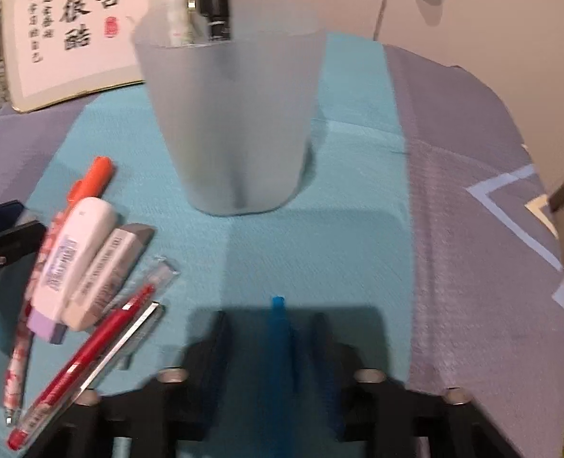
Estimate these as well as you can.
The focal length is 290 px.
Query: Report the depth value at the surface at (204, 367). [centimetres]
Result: 8.0 centimetres.
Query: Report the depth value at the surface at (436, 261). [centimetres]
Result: 14.7 centimetres.
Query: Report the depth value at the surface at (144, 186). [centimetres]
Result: 15.9 centimetres.
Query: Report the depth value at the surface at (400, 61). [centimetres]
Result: 26.0 centimetres.
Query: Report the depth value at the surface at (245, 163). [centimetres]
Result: 11.9 centimetres.
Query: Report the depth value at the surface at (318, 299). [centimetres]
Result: 13.3 centimetres.
